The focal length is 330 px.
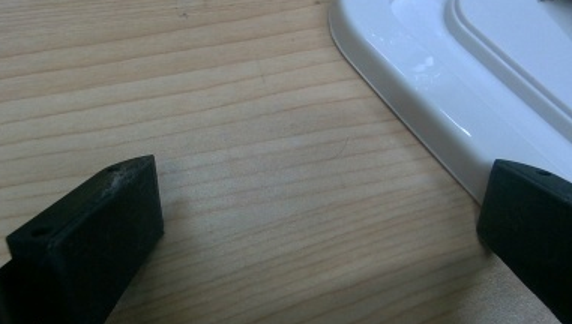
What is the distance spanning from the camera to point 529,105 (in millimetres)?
107

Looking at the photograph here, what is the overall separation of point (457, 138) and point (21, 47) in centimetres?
16.2

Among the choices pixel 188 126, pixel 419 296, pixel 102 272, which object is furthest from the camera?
pixel 188 126

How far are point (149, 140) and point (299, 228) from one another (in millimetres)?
58

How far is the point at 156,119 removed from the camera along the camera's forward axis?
113 millimetres

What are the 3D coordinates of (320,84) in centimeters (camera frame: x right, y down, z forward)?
(1.3, -2.8, 11.8)

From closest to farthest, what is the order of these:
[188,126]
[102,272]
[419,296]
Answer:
1. [102,272]
2. [419,296]
3. [188,126]

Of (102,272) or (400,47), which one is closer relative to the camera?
(102,272)

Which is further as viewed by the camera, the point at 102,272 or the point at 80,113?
the point at 80,113

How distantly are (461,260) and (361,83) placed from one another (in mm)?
67

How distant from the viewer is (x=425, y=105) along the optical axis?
10.1cm

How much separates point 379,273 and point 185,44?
0.353 feet

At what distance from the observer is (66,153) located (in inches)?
4.25

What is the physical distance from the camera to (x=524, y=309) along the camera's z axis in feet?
0.286

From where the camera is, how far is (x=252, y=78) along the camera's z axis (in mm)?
120

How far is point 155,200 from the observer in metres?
0.082

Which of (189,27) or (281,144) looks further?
(189,27)

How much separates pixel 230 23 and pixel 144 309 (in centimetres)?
10.7

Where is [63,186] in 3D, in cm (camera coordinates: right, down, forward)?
(-7.0, 0.8, 10.3)

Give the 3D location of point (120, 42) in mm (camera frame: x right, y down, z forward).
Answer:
(-65, -47, 128)

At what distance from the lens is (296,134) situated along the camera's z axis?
0.361 ft

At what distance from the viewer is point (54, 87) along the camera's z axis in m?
0.119

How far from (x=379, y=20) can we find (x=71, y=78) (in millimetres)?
114
